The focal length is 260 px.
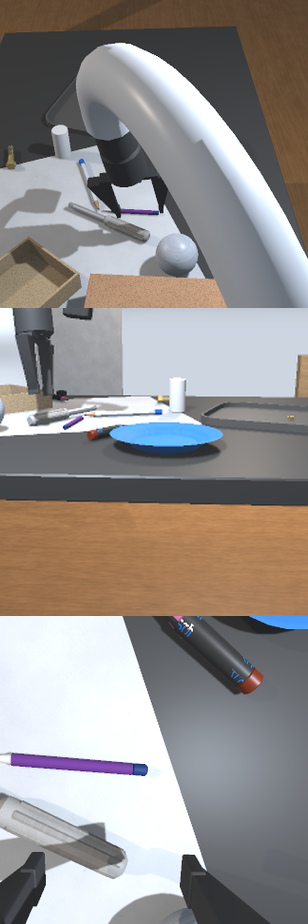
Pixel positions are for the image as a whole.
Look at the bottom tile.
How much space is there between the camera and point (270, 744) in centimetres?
19.0

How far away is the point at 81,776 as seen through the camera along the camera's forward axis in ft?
0.50

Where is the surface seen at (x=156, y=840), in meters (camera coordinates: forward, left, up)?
(0.170, -0.001, -0.046)

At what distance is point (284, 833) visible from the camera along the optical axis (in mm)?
200

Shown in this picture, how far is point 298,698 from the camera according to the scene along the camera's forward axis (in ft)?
0.63

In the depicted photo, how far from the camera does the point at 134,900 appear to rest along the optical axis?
0.555ft

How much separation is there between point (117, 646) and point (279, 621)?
9.4cm

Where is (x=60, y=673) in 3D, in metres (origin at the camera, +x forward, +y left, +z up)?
(0.144, 0.054, 0.054)

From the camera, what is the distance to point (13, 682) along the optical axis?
0.14m

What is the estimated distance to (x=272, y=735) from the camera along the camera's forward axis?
0.622 ft

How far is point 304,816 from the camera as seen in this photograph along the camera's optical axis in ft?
0.67
